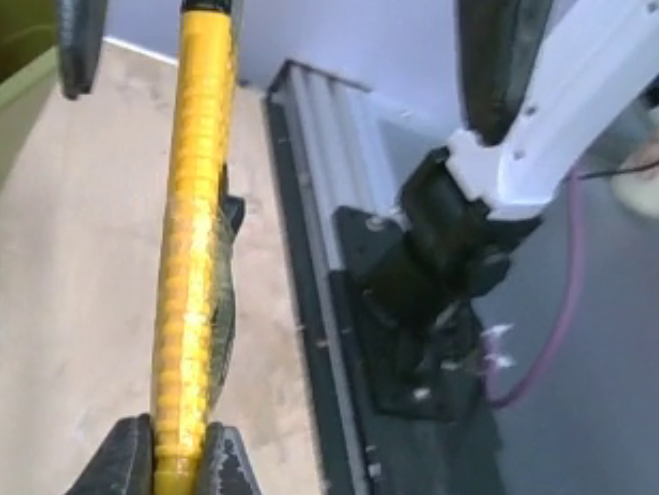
### Can you tell how far the surface at (101,18) is from the camera? Answer in a sentence.
From the look of it, the surface at (101,18) is 14.2 cm from the camera.

### Is the surface at (60,234) nearer the camera than the surface at (71,406) is? (Y/N)
N

### Is the surface at (377,123) farther from the camera than the surface at (219,125), or is it the other way around? Answer in a sentence.
Of the surface at (377,123) and the surface at (219,125), the one sitting further away is the surface at (377,123).

### in the picture how much farther away the surface at (452,69) is than the surface at (95,249)
Answer in a sentence.
Subtracting the depth of the surface at (95,249) from that of the surface at (452,69) gives 32.1 cm.

### distance from the surface at (71,406) to the surface at (377,123)? Answer in a sentence.
As the crow flies, the surface at (71,406) to the surface at (377,123) is 48.9 cm.

### Estimate the distance that separates the surface at (60,234) and the surface at (219,125). Answer in a sentence.
The actual distance between the surface at (60,234) and the surface at (219,125) is close to 43.2 cm.

